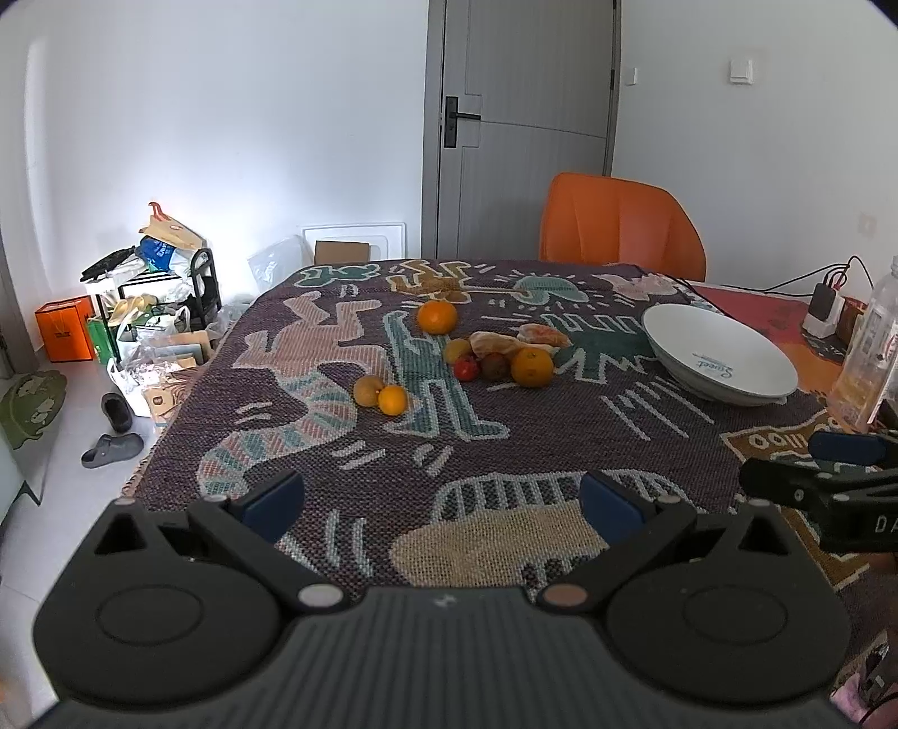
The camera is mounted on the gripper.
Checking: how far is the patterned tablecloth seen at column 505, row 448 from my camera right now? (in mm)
around 308 millimetres
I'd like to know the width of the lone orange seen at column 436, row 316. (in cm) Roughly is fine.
around 5 centimetres
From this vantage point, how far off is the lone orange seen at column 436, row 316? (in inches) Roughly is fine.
around 18 inches
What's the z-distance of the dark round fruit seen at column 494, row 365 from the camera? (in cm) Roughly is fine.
around 38 centimetres
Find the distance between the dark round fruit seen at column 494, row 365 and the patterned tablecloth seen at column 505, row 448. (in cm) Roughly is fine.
around 9 centimetres
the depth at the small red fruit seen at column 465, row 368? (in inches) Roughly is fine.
around 15 inches
